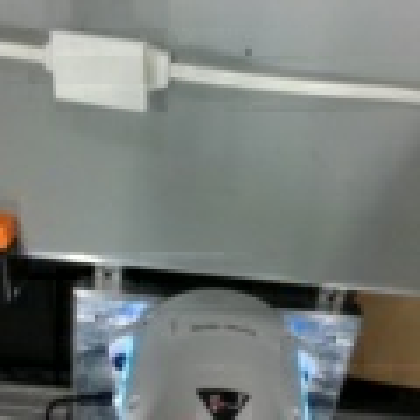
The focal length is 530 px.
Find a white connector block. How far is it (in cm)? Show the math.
Pixel: (113, 75)
Opposite edges: (51, 65), (165, 79)
Span in the image = sqrt((165 - 51)^2 + (79 - 65)^2) = 115 px
Real span: about 5.1 cm
Depth = focal length * real span / span in the image = 530 * 5.1 / 115 = 23.5 cm
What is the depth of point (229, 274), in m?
0.320
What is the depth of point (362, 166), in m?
0.286
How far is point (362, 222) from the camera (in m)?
0.302
